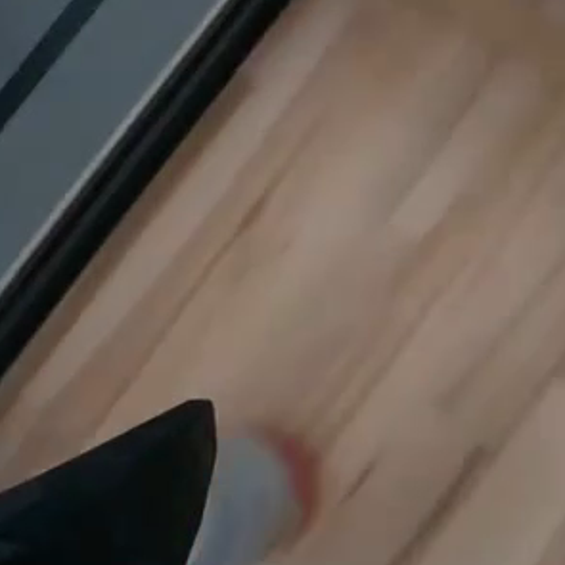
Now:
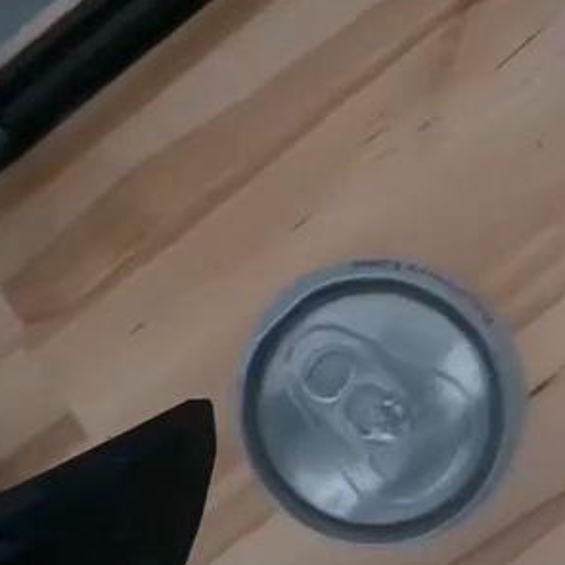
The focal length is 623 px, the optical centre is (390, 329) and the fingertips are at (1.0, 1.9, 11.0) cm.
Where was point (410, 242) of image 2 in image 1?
[247, 395]
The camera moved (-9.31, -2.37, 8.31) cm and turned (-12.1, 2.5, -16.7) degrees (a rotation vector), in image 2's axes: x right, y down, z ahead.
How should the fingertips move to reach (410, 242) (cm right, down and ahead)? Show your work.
In image 1: (247, 395)
Lens distortion: small
Corrected for the turn = (247, 395) rotated by (12.1, -2.5, 16.7) degrees = (223, 216)
Disparity in x = 223 - 410 = -187 px
Pixels from centre = 223 - 390 = -167 px
Depth = (focal length * move right - pixels from centre * move ahead) / disparity = (623 * (-9.31) - (-167) * 8.31) / (-187) = (-5800.13 - (-1387.77)) / (-187) = -4412.36 / (-187) = 23.6 cm
Right of the camera = (x - centre x) * depth / focal length = (410 - 390) * 23.6 / 623 = 0.8 cm
Down from the camera = (y - centre y) * depth / focal length = (242 - 329) * 23.6 / 623 = -3.3 cm
Offset = (right, down, depth) - fingertips = (0.8, -3.3, 23.6) - (1.0, 1.9, 11.0) = (-0.2, -5.2, 12.6) cm
Is that point where the fingertips would close? no
